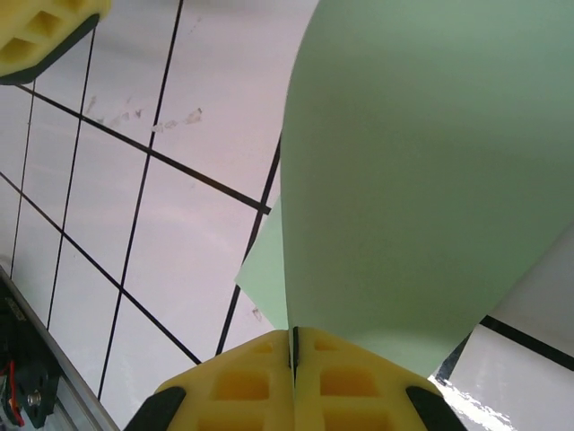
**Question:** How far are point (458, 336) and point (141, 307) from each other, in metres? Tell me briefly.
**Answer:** Measured in 3D, the distance from point (458, 336) to point (141, 307) is 0.197 m.

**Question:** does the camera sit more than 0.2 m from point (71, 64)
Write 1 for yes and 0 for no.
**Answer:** 1

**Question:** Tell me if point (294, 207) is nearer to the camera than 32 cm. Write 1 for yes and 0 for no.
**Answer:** 1

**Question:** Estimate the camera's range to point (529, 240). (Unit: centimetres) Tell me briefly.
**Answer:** Measured from the camera, point (529, 240) is 11.0 cm away.

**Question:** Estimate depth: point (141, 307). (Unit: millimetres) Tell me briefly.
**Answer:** From where the picture was taken, point (141, 307) is about 238 mm away.

